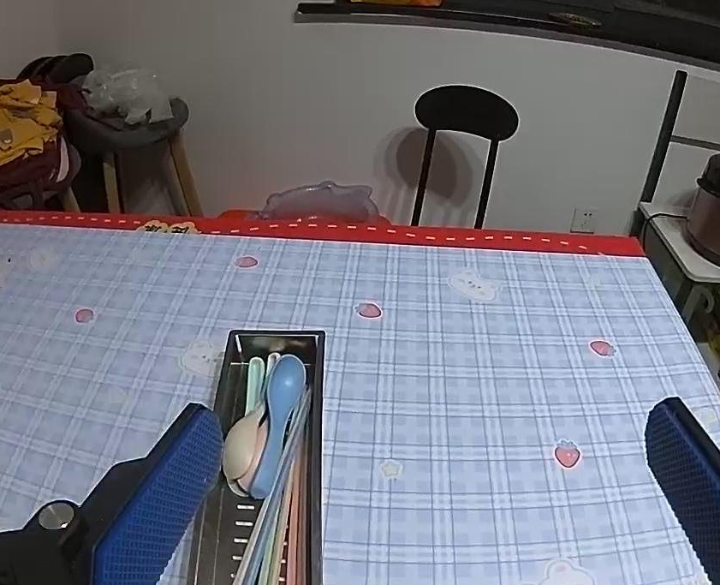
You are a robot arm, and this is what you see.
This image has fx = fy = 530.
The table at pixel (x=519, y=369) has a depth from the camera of 53.5cm.
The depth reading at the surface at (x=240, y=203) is 156.0cm.
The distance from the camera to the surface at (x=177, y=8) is 121.2cm.
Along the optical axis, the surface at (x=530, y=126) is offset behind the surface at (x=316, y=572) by 102.4cm.
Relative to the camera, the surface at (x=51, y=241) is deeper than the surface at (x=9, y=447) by 28.1cm.
